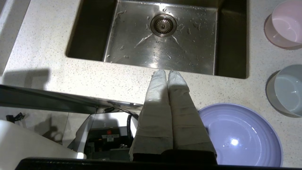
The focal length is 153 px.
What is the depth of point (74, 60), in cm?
42.3
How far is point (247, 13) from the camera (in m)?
0.444
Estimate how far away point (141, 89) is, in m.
0.395
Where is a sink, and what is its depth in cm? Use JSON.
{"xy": [162, 35], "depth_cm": 68.9}
